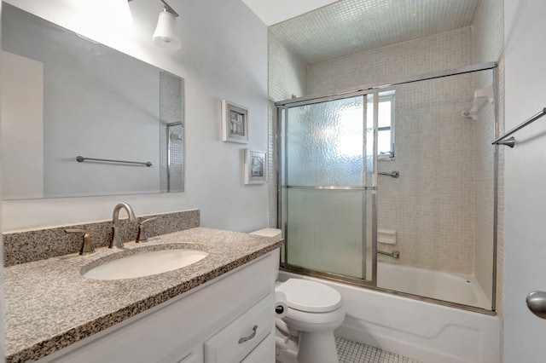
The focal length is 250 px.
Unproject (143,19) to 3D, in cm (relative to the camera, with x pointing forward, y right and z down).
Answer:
(123, -62, -79)

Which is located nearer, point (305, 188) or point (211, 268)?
point (211, 268)

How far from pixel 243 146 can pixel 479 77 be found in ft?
6.38

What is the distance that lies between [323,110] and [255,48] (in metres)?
0.76

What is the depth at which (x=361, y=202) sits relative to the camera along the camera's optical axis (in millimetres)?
1926

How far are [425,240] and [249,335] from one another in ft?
7.06

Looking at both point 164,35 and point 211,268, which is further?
point 164,35

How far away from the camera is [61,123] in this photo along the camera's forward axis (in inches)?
37.8

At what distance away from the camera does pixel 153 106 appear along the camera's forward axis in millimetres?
1295

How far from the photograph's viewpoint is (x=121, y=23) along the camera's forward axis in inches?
44.6

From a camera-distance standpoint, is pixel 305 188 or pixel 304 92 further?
pixel 304 92

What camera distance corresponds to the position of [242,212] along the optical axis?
6.27 ft

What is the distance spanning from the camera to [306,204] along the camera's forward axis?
7.25ft

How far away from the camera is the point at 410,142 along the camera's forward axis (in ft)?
8.08

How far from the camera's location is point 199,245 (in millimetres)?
1072

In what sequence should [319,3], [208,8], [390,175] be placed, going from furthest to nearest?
[390,175]
[319,3]
[208,8]

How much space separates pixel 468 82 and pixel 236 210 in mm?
2274

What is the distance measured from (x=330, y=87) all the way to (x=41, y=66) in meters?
2.57

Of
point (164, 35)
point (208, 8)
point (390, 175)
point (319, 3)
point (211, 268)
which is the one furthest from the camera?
point (390, 175)

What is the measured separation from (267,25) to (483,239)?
7.97ft

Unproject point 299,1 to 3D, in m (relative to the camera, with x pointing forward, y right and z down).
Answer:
(1.92, 0.20, -1.36)

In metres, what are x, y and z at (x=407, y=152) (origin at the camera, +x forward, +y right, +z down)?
(2.47, 1.31, -0.29)

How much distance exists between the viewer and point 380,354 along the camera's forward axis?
172 centimetres
